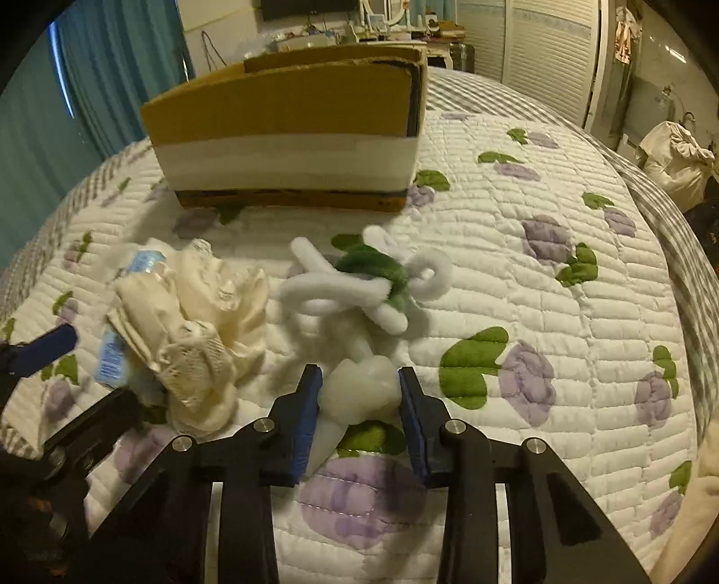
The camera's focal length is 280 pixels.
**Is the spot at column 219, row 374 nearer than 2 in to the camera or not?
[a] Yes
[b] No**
[b] No

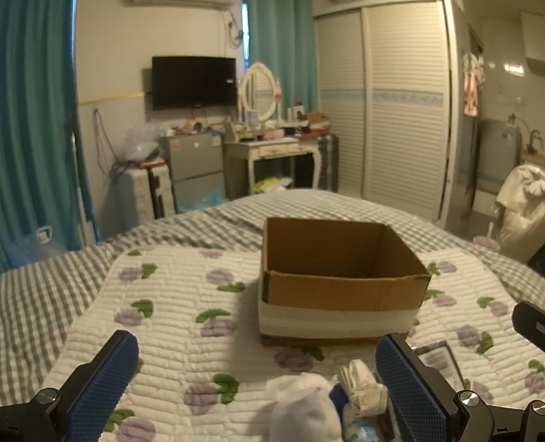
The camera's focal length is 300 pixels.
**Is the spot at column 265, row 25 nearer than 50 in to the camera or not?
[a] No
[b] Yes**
[a] No

